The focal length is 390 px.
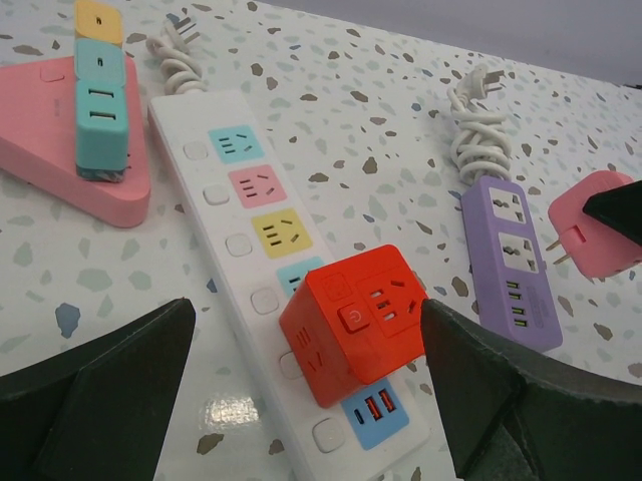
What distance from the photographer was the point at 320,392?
8.10 inches

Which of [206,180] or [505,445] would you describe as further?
[206,180]

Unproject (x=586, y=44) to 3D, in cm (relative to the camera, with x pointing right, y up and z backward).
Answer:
(42.2, 32.5, -63.0)

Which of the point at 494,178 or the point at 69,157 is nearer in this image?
the point at 69,157

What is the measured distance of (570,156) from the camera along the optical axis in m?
0.496

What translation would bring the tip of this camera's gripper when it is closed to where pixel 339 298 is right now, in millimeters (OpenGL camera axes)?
(14, -1, -38)

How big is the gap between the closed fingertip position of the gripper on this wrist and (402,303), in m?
0.066

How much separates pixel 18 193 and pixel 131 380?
230 mm

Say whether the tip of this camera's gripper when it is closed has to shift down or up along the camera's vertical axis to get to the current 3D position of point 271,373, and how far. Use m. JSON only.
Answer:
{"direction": "down", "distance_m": 0.048}

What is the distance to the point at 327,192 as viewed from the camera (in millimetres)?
340

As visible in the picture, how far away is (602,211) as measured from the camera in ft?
0.833

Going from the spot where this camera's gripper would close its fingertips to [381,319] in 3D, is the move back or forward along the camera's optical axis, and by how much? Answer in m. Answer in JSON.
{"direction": "forward", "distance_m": 0.039}

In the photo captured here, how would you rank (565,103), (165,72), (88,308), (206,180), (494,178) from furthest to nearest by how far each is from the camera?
1. (565,103)
2. (494,178)
3. (165,72)
4. (206,180)
5. (88,308)

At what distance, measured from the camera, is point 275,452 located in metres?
0.224

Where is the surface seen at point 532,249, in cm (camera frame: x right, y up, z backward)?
(17.5, -0.5, -33.2)

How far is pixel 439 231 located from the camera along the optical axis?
1.168 ft

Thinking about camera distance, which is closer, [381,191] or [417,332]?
[417,332]

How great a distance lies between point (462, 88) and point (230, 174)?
0.274 m

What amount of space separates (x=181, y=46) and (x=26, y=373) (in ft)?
1.157

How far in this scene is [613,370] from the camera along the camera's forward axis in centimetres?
33.1

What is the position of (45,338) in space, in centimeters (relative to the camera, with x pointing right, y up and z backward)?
(-16.0, -5.4, -21.9)

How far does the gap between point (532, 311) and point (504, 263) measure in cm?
4.2

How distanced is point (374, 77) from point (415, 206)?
188 millimetres

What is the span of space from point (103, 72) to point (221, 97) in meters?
0.097

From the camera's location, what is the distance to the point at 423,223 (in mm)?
355

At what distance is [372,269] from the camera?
201 mm

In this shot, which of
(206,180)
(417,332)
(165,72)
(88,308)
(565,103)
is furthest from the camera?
(565,103)
